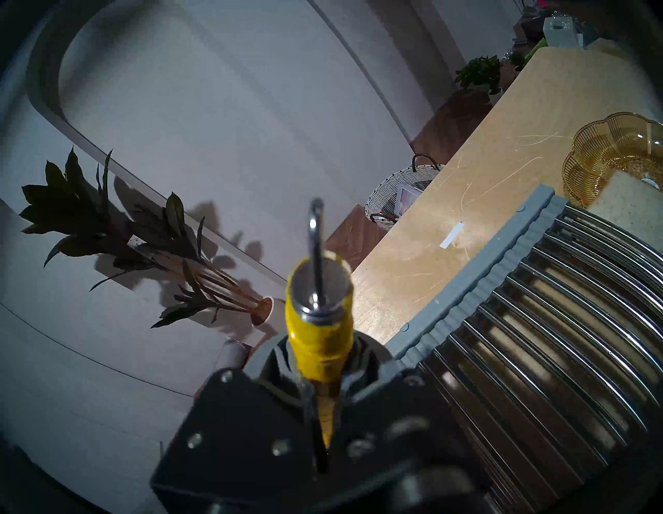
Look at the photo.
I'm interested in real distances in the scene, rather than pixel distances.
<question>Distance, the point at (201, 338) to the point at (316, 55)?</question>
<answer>~1.95 m</answer>
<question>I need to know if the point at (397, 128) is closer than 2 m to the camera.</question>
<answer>Yep</answer>
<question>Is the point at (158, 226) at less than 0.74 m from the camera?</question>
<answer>Nope</answer>
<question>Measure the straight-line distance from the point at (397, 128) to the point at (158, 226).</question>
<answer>~1.52 m</answer>
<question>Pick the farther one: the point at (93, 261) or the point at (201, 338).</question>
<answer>The point at (201, 338)</answer>
